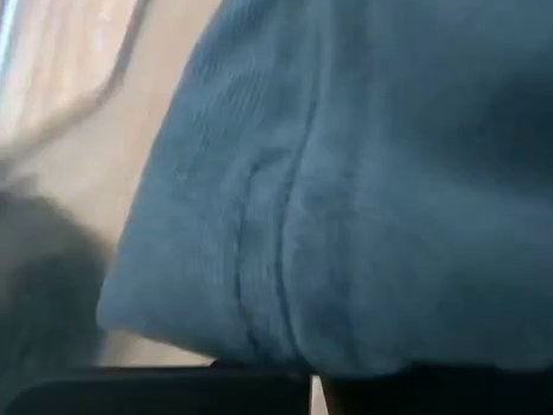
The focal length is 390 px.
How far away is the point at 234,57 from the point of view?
116mm

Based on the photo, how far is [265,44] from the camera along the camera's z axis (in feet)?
0.393

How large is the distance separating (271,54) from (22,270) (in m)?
0.114

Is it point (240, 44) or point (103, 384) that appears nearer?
point (103, 384)

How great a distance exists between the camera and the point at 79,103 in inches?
5.86

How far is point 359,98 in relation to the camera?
108 millimetres

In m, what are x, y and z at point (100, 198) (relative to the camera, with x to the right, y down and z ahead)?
(-0.069, -0.003, 0.149)

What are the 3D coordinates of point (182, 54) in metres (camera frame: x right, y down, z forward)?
(-0.037, -0.060, 0.152)

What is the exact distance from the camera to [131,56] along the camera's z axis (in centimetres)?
15.1

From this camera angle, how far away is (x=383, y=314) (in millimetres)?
69

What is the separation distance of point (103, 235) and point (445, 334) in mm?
128

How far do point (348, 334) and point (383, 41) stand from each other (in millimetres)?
90

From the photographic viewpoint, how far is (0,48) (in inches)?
5.79

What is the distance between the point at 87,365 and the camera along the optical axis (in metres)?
0.133

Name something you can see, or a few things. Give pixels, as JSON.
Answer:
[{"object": "cloth", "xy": [241, 340]}]

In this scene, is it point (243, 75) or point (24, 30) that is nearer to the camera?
point (243, 75)

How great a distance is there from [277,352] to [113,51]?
13.8 cm

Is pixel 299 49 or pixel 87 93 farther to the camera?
pixel 87 93
